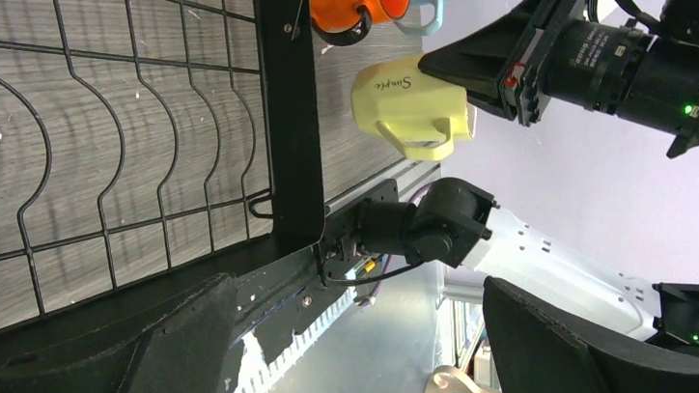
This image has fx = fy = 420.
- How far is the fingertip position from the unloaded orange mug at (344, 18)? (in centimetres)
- That's about 29.7 cm.
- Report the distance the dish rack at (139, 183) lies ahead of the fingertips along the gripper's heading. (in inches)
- 3.6 in or so.
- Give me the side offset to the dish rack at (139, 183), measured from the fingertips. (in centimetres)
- Approximately 12.7 cm to the left.
